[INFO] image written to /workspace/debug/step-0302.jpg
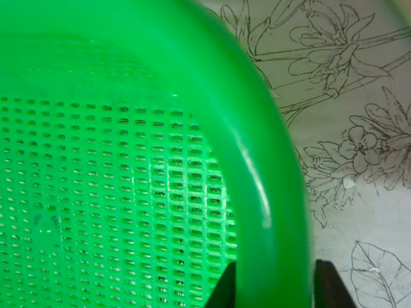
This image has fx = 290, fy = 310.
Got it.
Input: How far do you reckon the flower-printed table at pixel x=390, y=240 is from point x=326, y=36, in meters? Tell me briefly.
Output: I get 0.102 m.
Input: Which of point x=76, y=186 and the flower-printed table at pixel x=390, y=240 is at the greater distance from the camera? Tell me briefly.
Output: Point x=76, y=186 is the more distant one.
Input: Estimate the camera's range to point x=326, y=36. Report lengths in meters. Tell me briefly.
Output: Looks like 0.126 m.
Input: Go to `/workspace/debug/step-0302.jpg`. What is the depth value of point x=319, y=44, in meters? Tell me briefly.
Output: Its depth is about 0.128 m.
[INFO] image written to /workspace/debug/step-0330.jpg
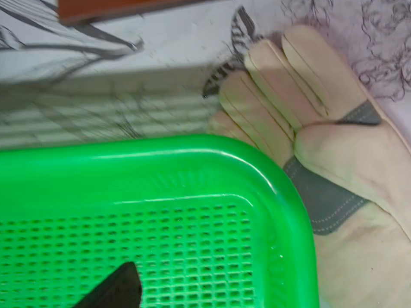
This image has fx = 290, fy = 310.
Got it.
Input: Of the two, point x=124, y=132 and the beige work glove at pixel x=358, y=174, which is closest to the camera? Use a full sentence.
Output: The beige work glove at pixel x=358, y=174 is the nearer one.
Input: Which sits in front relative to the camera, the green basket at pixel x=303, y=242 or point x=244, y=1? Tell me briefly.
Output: the green basket at pixel x=303, y=242
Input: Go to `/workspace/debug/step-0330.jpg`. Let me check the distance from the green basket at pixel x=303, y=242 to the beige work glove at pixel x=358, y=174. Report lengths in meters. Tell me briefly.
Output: Best guess: 0.100 m.
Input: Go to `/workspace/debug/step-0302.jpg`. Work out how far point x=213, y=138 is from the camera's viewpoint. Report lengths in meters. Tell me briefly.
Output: Roughly 0.071 m.
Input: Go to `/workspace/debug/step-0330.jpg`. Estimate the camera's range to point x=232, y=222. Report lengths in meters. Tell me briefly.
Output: It's about 0.270 m away.
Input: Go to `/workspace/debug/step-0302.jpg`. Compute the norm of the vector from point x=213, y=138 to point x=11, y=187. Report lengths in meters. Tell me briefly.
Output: They're about 0.174 m apart.
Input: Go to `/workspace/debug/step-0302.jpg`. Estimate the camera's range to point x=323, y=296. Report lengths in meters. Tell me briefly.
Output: Approximately 0.078 m.
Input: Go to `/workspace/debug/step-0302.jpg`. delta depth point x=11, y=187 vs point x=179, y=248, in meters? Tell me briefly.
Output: It's 0.043 m deeper.
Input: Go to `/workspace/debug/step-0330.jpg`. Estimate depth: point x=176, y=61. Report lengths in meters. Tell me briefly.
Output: Maybe 0.292 m.
